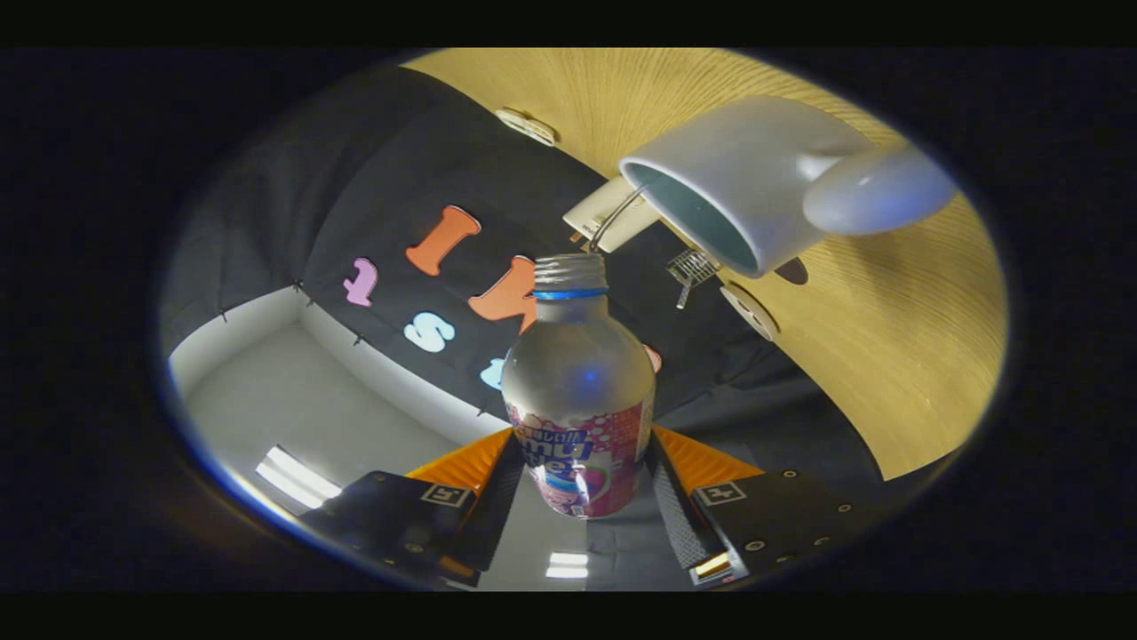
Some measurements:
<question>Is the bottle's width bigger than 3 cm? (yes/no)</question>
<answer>yes</answer>
